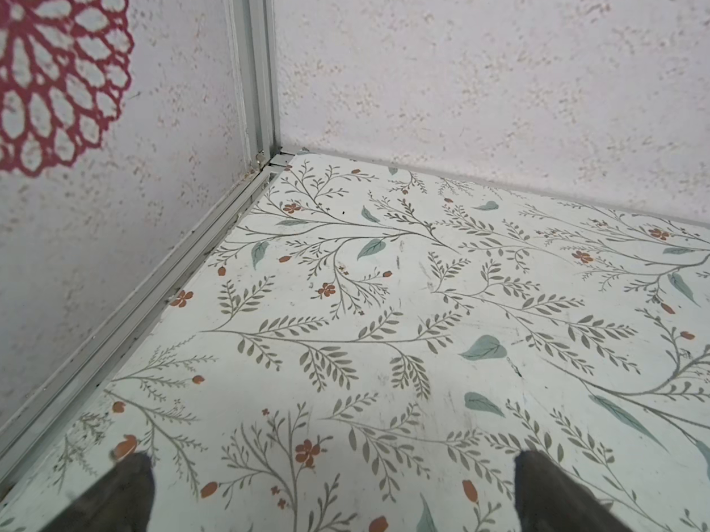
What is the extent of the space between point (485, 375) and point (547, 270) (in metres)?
0.123

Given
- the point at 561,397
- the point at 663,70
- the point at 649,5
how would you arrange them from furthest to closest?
the point at 663,70 → the point at 649,5 → the point at 561,397

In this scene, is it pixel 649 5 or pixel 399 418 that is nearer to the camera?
pixel 399 418

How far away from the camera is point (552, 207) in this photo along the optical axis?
15.35 inches

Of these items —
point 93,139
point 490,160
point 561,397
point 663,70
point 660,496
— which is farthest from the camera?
point 490,160

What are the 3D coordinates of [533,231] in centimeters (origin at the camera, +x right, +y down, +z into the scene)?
(16.4, -3.0, 36.0)

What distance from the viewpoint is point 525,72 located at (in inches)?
14.98

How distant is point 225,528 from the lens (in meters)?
0.181

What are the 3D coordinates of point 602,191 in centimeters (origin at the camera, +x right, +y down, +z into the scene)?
(27.2, -7.7, 43.1)

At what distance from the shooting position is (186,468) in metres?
0.199

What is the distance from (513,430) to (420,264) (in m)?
0.137

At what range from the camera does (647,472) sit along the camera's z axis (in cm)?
21.3

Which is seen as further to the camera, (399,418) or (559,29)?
(559,29)

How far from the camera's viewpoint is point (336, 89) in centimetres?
44.2

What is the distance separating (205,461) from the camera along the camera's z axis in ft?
0.660

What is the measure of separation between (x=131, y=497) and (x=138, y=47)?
0.321 meters

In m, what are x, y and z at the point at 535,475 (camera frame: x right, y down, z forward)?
(0.039, 0.042, 0.085)

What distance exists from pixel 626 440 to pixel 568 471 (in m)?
0.043

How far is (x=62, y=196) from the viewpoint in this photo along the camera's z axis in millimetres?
258

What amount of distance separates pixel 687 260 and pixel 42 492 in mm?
481

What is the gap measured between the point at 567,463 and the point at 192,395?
215 mm

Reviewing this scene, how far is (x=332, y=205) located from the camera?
14.78 inches

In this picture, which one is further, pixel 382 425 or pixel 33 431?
pixel 33 431
